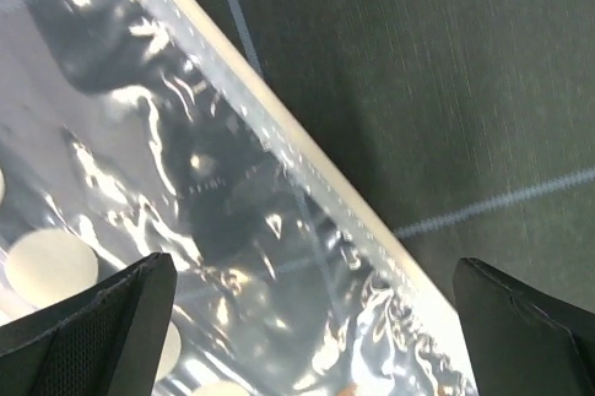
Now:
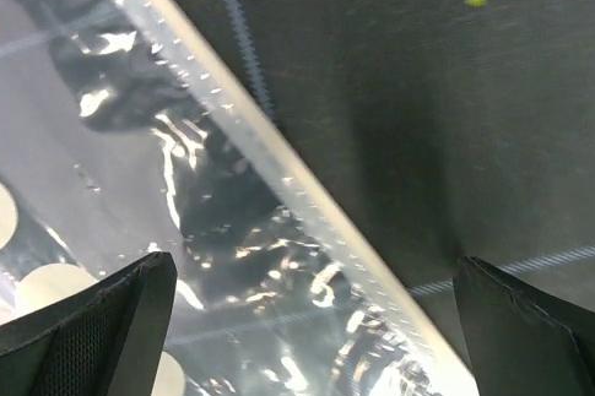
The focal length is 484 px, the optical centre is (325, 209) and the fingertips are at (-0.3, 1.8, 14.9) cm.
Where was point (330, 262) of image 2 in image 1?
[319, 210]
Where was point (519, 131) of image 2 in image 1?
[486, 76]
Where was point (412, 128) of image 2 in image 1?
[392, 77]
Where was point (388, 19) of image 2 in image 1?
out of view
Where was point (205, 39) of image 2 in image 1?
out of view
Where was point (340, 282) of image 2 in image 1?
[329, 229]
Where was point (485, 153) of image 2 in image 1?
[457, 97]
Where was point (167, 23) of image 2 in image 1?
out of view
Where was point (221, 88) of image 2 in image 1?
[210, 45]
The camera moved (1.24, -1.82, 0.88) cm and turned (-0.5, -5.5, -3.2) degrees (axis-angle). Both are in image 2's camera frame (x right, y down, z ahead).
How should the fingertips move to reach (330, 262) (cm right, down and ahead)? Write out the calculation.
In image 1: (319, 210)
Lens distortion: small
Without the rotation = (319, 210) rotated by (0.5, 5.5, 3.2) degrees = (366, 207)
Parallax in y = 207 - 262 = -55 px
Pixels from centre = 207 - 209 = -2 px
Depth = (focal length * move down - pixels from centre * move ahead) / parallax = (484 * (-1.82) - (-2) * 0.88) / (-55) = (-880.88 - (-1.76)) / (-55) = -879.12 / (-55) = 16.0 cm
Right of the camera = (x - centre x) * depth / focal length = (330 - 325) * 16.0 / 484 = 0.2 cm
Down from the camera = (y - centre y) * depth / focal length = (262 - 209) * 16.0 / 484 = 1.8 cm
Offset = (right, down, depth) - fingertips = (0.2, 1.8, 16.0) - (-0.3, 1.8, 14.9) = (0.5, 0.0, 1.1) cm
If I closed now, would that point be between the fingertips? maybe
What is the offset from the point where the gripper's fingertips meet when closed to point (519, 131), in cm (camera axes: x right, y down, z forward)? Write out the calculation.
In image 1: (486, 76)
Lens distortion: small
Without the rotation = (486, 76) rotated by (0.5, 5.5, 3.2) degrees = (548, 77)
Parallax in y = 77 - 131 = -54 px
Pixels from centre = 77 - 209 = -132 px
Depth = (focal length * move down - pixels from centre * move ahead) / parallax = (484 * (-1.82) - (-132) * 0.88) / (-54) = (-880.88 - (-116.16)) / (-54) = -764.72 / (-54) = 14.2 cm
Right of the camera = (x - centre x) * depth / focal length = (519 - 325) * 14.2 / 484 = 5.7 cm
Down from the camera = (y - centre y) * depth / focal length = (131 - 209) * 14.2 / 484 = -2.3 cm
Offset = (right, down, depth) - fingertips = (5.7, -2.3, 14.2) - (-0.3, 1.8, 14.9) = (6.0, -4.1, -0.7) cm
If I closed now, would that point be between the fingertips? no
